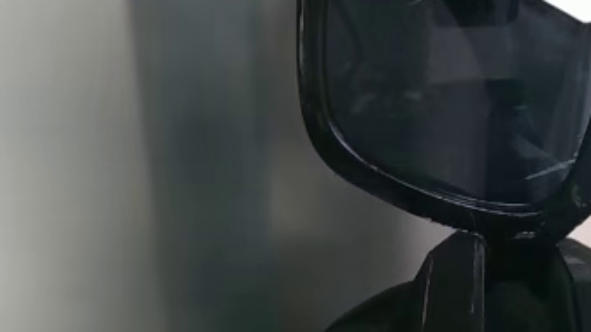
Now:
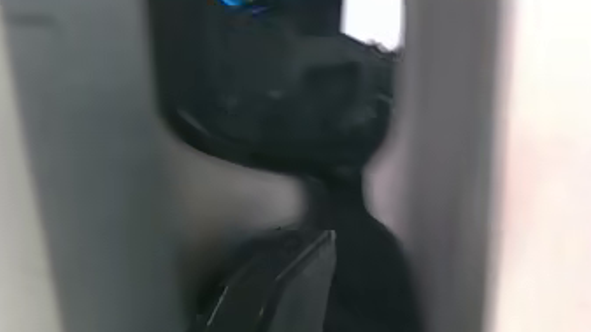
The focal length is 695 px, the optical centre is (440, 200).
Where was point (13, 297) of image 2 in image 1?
[109, 197]
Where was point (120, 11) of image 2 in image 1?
out of view
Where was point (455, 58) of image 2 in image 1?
out of view
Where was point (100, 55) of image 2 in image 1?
out of view
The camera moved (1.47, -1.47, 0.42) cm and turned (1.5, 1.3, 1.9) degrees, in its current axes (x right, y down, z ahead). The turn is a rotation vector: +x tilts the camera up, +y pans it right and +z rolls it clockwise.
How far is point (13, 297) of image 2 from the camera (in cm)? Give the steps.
Match in image 1: (109, 197)
Lens distortion: too large to triangulate
Estimated depth ≈ 14.5 cm
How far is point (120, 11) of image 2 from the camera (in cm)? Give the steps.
Match in image 1: out of view, so can't triangulate
Estimated depth ≈ 11.8 cm
